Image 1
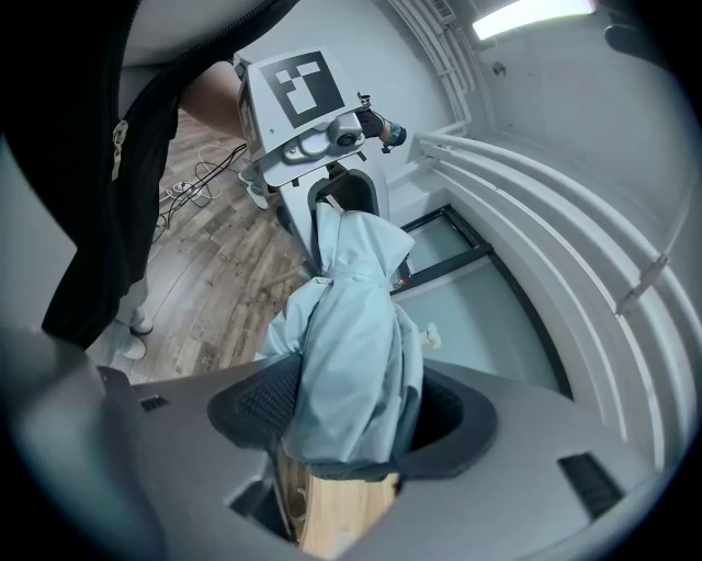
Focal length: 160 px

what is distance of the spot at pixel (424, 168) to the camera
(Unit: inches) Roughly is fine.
Around 86 inches
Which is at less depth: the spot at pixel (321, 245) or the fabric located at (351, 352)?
The fabric located at (351, 352)
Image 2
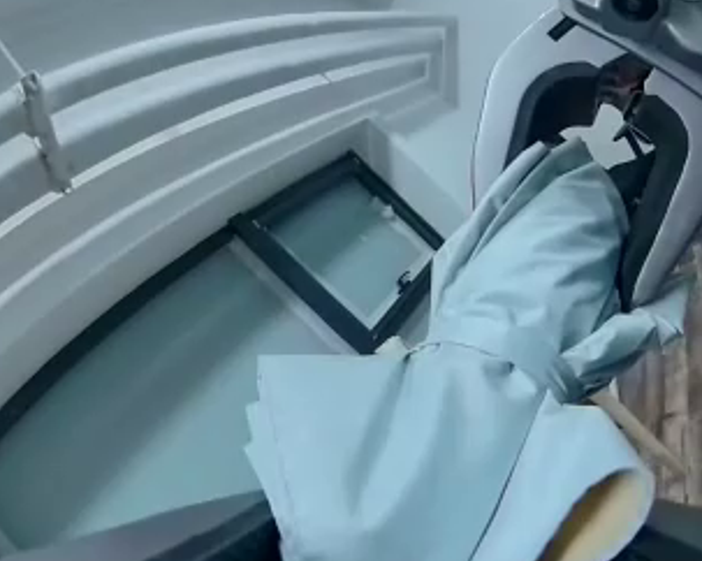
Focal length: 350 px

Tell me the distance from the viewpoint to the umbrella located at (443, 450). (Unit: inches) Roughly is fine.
Around 3 inches
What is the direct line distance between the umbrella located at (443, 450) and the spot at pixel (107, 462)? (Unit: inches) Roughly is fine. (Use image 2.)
Around 63 inches
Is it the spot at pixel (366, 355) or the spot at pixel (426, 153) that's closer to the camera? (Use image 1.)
The spot at pixel (366, 355)
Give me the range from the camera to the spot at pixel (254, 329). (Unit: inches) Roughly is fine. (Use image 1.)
Around 41 inches
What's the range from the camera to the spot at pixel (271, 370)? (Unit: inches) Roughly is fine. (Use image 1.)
Around 3 inches
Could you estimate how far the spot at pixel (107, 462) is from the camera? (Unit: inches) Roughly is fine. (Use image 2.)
Around 45 inches
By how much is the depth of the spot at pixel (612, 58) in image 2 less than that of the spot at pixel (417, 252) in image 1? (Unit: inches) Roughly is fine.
72 inches
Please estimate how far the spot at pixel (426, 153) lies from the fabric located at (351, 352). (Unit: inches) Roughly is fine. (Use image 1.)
Around 121 inches
